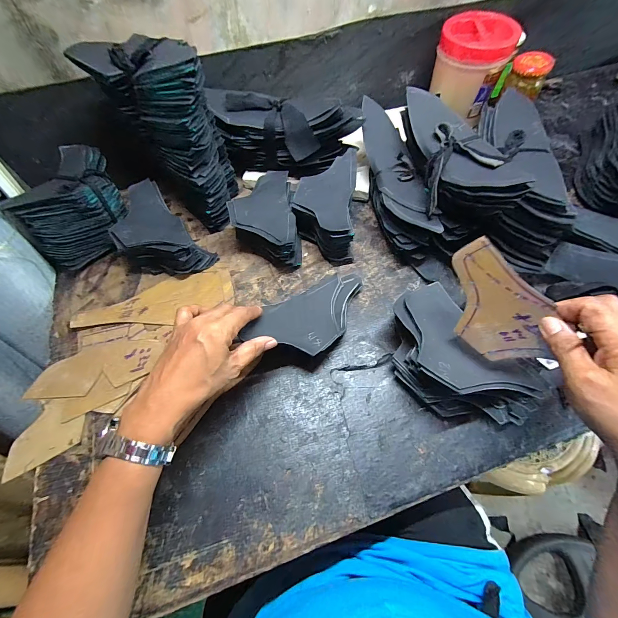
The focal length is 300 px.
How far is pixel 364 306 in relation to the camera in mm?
418

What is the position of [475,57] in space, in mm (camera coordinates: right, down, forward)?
(275, -416, 516)

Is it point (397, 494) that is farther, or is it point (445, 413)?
point (445, 413)

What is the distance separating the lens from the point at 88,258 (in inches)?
18.07

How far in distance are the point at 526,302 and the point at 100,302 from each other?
52.1 centimetres

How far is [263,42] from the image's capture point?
0.505m

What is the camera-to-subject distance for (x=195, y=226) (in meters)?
0.512

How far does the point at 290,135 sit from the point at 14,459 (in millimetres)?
526

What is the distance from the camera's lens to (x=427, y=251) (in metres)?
0.439

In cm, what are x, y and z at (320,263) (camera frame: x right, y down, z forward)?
(1.7, -6.9, 46.0)

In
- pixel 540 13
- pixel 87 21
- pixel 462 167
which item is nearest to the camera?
pixel 462 167

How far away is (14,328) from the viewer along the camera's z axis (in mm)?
432

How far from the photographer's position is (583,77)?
71.1cm

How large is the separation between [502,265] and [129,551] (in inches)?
14.95

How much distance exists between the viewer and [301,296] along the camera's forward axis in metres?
0.391

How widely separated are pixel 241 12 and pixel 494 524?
1.361 m

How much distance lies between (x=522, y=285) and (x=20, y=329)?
2.095 feet

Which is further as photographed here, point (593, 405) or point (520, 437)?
point (520, 437)

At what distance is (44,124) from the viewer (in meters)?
0.498

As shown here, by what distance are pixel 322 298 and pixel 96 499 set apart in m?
0.291

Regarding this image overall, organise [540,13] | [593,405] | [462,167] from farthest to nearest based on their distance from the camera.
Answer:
[540,13] → [462,167] → [593,405]

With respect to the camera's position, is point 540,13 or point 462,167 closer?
point 462,167

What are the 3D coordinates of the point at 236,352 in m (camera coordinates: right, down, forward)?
(-0.072, 0.043, 0.295)
